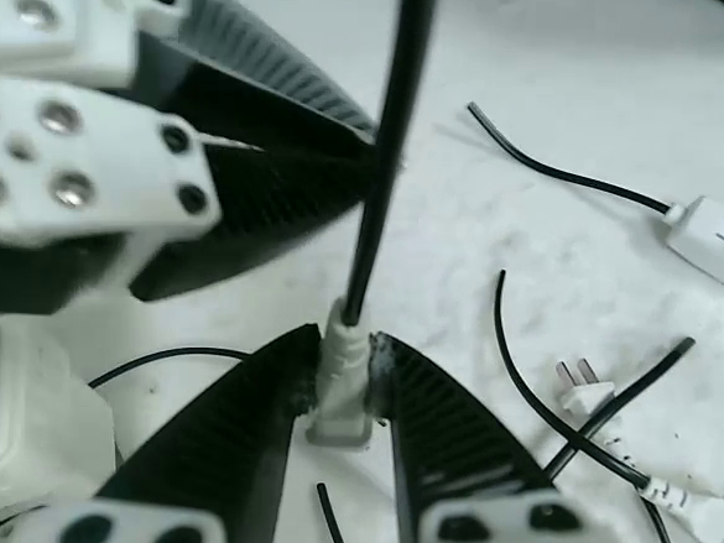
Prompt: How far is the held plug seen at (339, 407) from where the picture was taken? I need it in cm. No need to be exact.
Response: It's about 13 centimeters away.

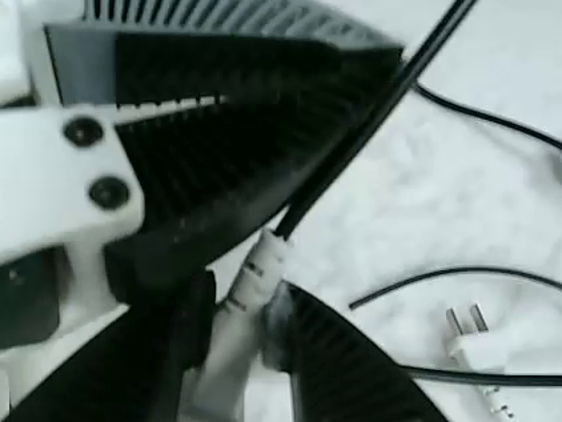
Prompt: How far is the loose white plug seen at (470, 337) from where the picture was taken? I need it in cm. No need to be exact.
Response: It's about 27 centimeters away.

